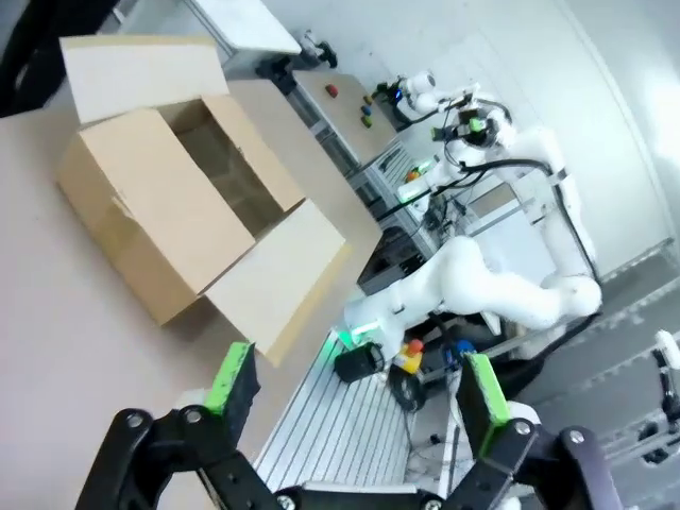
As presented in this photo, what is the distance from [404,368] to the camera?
109.6 cm

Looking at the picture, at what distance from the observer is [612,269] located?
329.2cm

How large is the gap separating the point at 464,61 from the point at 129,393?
339.5 cm

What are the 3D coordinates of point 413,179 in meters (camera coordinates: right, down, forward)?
(0.431, -0.477, 2.194)

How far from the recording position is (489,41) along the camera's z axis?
2760 mm

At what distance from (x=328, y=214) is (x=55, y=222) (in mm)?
670

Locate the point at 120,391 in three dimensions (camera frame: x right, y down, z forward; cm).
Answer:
(-25.2, 15.0, 37.5)

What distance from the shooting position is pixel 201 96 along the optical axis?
558 mm

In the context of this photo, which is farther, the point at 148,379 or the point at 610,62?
the point at 610,62

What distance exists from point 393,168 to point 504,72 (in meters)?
1.67

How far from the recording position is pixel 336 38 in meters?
3.08

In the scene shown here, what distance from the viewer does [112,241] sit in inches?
16.49

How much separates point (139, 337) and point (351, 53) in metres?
3.33

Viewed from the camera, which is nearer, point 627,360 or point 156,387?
point 156,387

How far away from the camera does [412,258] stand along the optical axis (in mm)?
2290

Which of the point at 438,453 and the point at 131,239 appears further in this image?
the point at 438,453

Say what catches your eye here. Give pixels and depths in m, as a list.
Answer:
- box (160,227): 0.406 m

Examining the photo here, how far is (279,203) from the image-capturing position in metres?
0.60
